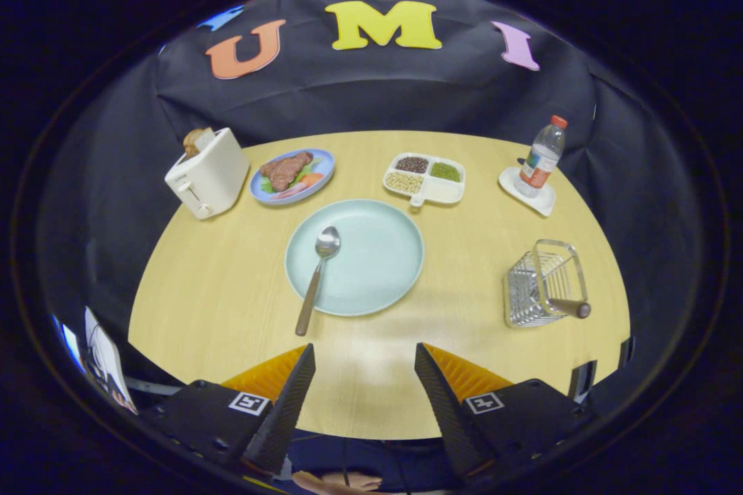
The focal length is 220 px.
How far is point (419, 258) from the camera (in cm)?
30.0
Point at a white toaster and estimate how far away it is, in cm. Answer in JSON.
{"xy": [208, 176], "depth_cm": 30.5}
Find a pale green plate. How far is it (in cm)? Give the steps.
Pixel: (379, 258)
Opposite edges: (286, 270), (424, 245)
Size in the image = √((424 - 286)² + (270 - 245)²) = 140 px
Physical size ≈ 20.2 cm
Depth = focal length × physical size / size in the image = 220 × 20.2 / 140 = 31.7 cm
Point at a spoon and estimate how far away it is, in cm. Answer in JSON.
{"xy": [317, 274], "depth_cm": 28.7}
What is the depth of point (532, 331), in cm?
23.2
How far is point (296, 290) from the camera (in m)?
0.276
